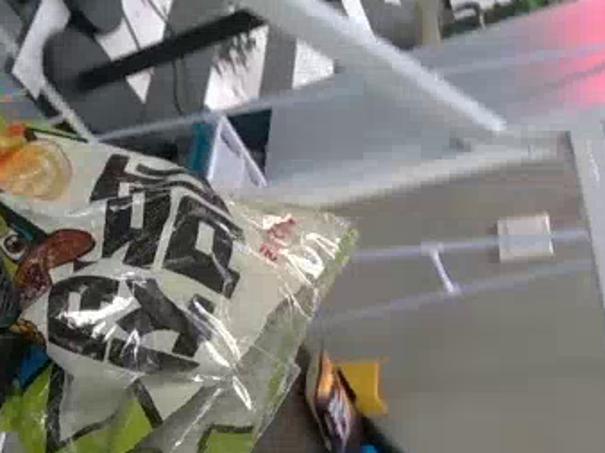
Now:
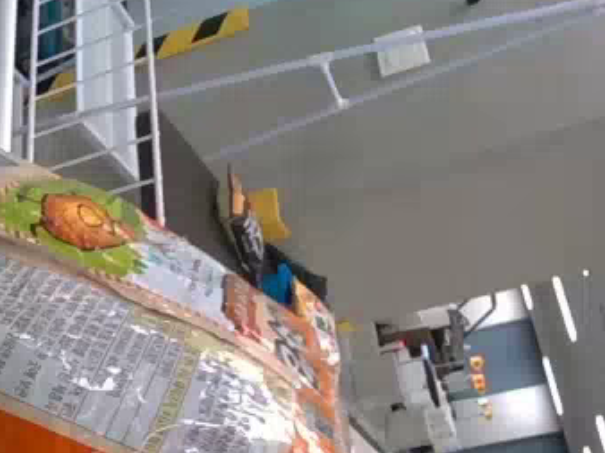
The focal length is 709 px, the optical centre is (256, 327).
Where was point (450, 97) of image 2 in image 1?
[568, 294]
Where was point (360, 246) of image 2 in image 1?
[463, 429]
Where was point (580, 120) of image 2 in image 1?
out of view
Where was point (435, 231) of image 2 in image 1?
[547, 425]
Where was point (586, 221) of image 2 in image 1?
out of view
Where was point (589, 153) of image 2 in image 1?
out of view
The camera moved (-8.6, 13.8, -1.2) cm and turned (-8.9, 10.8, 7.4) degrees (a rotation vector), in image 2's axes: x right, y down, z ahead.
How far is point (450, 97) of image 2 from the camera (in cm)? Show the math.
In image 1: (568, 294)
Lens distortion: small
Corrected for the turn = (568, 294) rotated by (8.9, -10.8, -7.4) degrees = (411, 157)
Disparity in y = 157 - 97 = 60 px
Pixels from centre = 157 - 327 = -170 px
Depth = (focal length * move down - pixels from centre * move ahead) / disparity = (709 * 13.8 - (-170) * (-1.2)) / 60 = (9784.2 - 204) / 60 = 9580.2 / 60 = 159.7 cm
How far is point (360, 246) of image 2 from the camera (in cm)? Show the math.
In image 1: (463, 429)
Lens distortion: small
Corrected for the turn = (463, 429) rotated by (8.9, -10.8, -7.4) degrees = (327, 299)
Disparity in y = 299 - 246 = 53 px
Pixels from centre = 299 - 327 = -28 px
Depth = (focal length * move down - pixels from centre * move ahead) / disparity = (709 * 13.8 - (-28) * (-1.2)) / 53 = (9784.2 - 33.6) / 53 = 9750.6 / 53 = 184.0 cm
